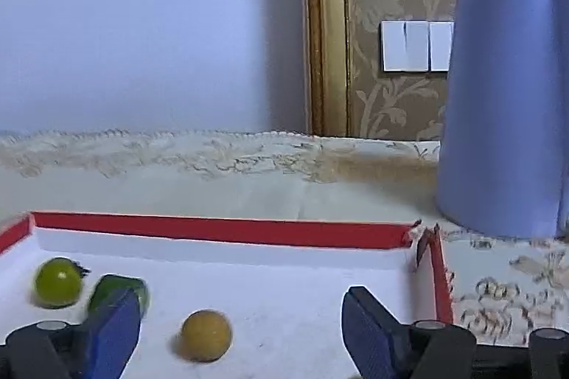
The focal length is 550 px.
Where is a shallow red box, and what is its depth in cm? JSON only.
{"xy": [167, 225], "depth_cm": 41.6}
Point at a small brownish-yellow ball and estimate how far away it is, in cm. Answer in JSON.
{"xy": [206, 335], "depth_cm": 29.3}
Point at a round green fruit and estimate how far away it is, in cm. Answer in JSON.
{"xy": [58, 282], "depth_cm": 34.7}
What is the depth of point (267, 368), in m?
0.292
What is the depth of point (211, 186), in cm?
57.9
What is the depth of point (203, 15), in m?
1.035
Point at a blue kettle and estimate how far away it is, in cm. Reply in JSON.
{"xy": [521, 96], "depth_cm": 39.1}
